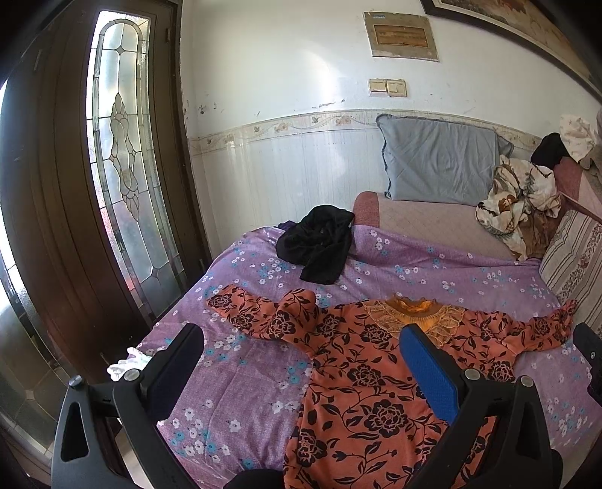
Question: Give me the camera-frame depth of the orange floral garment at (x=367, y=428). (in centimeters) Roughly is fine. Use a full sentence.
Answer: From the viewpoint of this photo, the orange floral garment at (x=367, y=428) is 30 cm away.

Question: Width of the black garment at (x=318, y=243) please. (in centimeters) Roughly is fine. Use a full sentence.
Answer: The width across the black garment at (x=318, y=243) works out to 25 cm.

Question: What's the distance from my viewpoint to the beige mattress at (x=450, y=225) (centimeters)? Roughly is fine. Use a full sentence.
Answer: The photo places the beige mattress at (x=450, y=225) at a depth of 73 cm.

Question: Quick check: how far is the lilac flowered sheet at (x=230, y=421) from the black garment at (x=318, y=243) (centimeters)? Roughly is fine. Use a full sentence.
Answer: The Euclidean distance from the lilac flowered sheet at (x=230, y=421) to the black garment at (x=318, y=243) measures 63 cm.

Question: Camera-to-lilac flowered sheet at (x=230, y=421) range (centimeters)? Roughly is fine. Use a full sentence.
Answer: Along the camera's viewing axis, the lilac flowered sheet at (x=230, y=421) is 33 cm out.

